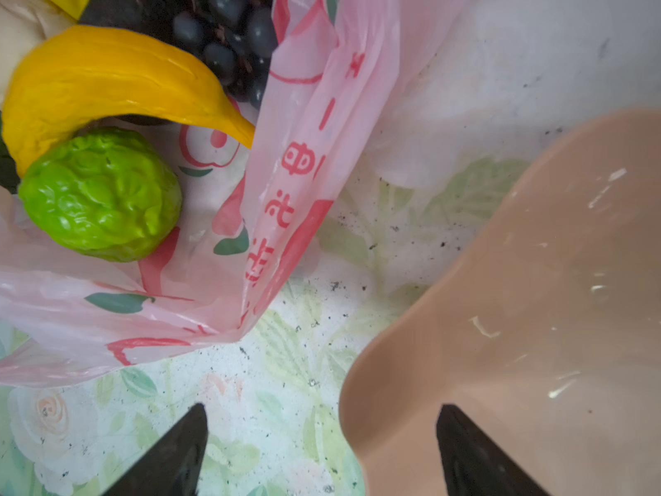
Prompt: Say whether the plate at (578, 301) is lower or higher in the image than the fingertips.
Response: higher

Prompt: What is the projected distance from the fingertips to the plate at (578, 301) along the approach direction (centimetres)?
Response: 3 cm

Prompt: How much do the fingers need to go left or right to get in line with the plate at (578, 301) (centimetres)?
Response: 10 cm right

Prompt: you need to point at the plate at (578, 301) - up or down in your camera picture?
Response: up

